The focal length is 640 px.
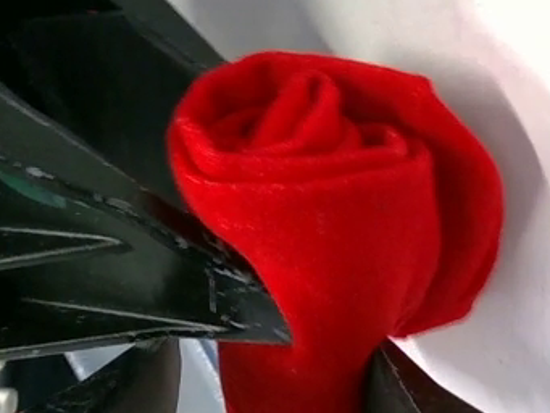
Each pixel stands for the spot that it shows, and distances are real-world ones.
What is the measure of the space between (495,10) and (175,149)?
6.2 cm

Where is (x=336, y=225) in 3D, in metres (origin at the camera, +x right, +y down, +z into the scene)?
(0.009, 0.003, 0.098)

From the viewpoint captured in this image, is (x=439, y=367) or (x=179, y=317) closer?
(x=179, y=317)

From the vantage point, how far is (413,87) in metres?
0.108

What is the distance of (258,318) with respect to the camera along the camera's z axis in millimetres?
114

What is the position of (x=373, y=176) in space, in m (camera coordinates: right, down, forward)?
(0.015, -0.004, 0.097)

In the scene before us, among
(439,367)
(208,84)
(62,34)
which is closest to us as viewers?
(208,84)

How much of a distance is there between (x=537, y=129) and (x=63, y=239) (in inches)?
3.52

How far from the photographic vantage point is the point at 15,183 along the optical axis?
0.369 ft

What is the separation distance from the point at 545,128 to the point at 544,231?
0.022 m

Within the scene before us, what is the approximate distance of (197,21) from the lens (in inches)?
7.69

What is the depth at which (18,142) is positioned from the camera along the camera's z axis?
0.101 meters

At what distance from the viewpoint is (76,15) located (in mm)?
130

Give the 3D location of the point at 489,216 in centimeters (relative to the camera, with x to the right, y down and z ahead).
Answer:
(3.9, 0.2, 11.6)

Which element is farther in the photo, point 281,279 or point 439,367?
point 439,367

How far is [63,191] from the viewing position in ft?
0.340

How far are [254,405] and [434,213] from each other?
5.8 cm

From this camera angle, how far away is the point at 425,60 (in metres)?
0.132

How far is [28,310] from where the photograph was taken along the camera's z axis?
0.136 metres

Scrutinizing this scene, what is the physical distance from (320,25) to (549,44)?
5.9 centimetres

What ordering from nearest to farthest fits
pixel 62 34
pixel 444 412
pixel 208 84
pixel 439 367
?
pixel 444 412, pixel 208 84, pixel 62 34, pixel 439 367

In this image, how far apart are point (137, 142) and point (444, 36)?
69 mm
